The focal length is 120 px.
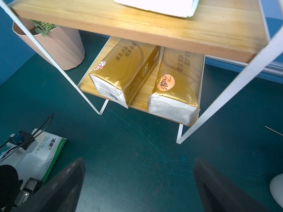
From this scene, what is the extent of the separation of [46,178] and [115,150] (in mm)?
208

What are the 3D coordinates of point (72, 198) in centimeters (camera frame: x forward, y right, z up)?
(8.2, -4.7, -5.9)

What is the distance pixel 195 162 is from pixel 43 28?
19.55 inches

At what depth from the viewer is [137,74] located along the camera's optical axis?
22.8 centimetres

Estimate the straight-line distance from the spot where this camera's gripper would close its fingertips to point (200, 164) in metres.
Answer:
0.048

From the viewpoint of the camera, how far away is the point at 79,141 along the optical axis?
1.295ft

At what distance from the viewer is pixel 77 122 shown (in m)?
0.425

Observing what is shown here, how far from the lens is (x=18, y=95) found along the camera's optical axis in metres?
0.478

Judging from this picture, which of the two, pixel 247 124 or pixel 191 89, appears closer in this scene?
pixel 191 89

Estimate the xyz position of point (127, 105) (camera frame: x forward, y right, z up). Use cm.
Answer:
(24.5, -3.0, 0.1)

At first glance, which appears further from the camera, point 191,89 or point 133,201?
point 133,201

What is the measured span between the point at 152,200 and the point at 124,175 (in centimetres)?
9.6

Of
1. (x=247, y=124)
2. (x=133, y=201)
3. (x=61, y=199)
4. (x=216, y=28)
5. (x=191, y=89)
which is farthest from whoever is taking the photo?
(x=247, y=124)

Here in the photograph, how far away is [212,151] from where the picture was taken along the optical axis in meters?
0.382

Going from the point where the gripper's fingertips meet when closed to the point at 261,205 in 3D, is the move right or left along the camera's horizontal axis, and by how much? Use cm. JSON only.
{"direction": "right", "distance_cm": 6.0}

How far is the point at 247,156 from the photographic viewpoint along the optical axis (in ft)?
1.232

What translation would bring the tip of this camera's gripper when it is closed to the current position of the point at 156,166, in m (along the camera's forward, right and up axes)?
(0.267, 0.048, -0.122)

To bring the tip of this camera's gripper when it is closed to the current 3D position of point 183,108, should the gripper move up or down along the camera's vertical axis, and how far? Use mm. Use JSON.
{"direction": "up", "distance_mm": 43}

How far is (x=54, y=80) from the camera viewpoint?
508mm

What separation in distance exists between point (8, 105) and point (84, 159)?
0.401 meters

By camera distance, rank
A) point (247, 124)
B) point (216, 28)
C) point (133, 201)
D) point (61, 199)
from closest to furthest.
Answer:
point (61, 199)
point (216, 28)
point (133, 201)
point (247, 124)

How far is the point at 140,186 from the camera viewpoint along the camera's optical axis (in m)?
0.343

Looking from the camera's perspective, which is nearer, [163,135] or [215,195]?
[215,195]

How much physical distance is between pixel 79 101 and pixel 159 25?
43.7 centimetres

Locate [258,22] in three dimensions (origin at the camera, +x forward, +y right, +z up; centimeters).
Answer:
(11.6, 11.3, 7.6)

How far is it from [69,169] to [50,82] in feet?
1.876

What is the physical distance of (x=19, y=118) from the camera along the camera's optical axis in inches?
17.00
